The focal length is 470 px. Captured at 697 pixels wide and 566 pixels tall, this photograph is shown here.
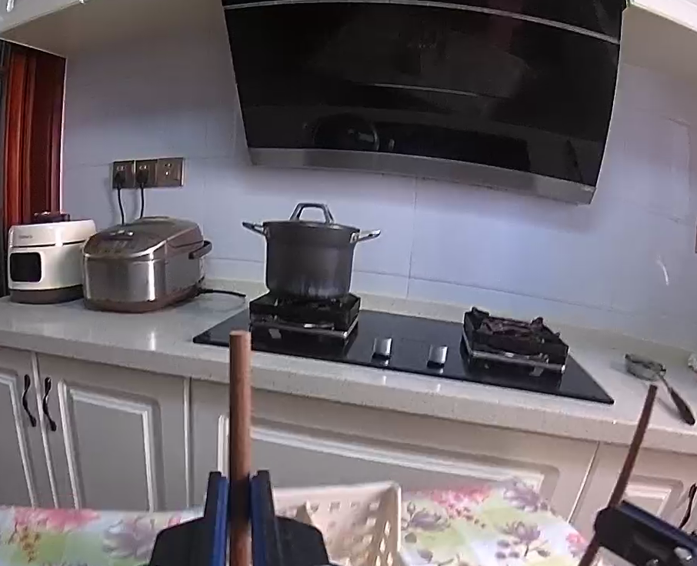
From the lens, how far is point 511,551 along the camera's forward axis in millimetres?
478

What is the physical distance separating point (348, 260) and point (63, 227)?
0.747 m

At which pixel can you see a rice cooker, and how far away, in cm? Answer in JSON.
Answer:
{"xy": [141, 264], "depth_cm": 101.3}

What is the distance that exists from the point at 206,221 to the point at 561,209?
39.88 inches

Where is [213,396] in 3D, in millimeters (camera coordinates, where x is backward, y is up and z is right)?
(-789, -197, -235)

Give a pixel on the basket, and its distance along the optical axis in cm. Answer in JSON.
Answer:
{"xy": [363, 511], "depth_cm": 33.7}

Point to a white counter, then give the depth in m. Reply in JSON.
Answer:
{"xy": [127, 341], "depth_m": 0.817}

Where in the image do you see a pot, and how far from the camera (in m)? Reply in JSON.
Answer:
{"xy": [311, 248], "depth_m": 0.955}

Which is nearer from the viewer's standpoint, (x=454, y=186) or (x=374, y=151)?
(x=374, y=151)

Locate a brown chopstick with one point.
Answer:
(238, 418)

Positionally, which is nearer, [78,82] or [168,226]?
[168,226]

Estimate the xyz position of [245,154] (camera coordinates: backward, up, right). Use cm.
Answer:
(-131.2, 37.6, -28.0)

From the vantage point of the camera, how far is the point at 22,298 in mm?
1059

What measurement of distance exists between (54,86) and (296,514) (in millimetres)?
1636

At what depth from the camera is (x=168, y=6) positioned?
41.42 inches

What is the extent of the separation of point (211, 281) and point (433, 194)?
0.685 metres

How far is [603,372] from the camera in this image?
3.065ft

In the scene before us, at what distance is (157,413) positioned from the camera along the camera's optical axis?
0.818 metres

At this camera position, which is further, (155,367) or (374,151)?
(374,151)

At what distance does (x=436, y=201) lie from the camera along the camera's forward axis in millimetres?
1261

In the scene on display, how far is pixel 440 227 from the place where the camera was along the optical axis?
126.8 cm

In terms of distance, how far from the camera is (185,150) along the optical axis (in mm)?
1333
